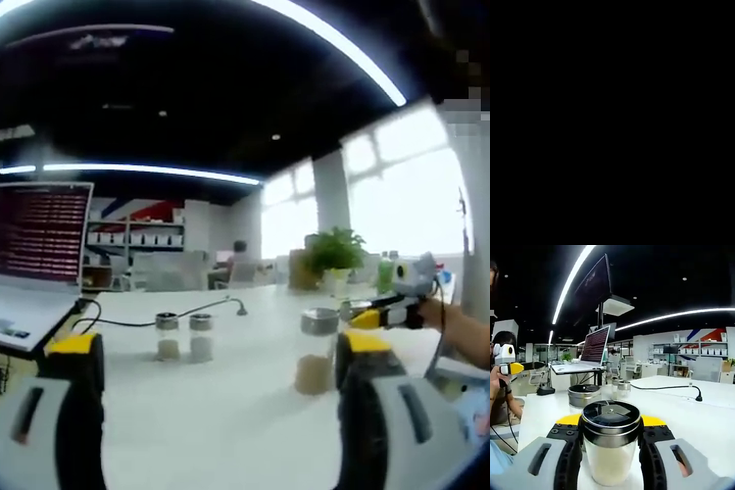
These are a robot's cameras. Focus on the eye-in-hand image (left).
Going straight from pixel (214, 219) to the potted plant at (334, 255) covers 4.94 metres.
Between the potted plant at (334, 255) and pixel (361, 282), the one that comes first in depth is the potted plant at (334, 255).
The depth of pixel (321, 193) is 3.19 metres.
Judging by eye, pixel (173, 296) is 1.04 metres from the camera.
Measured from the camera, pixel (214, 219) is 5.77 metres away.
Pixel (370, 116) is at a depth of 2.13 metres.
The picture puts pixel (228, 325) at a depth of 0.61 metres.
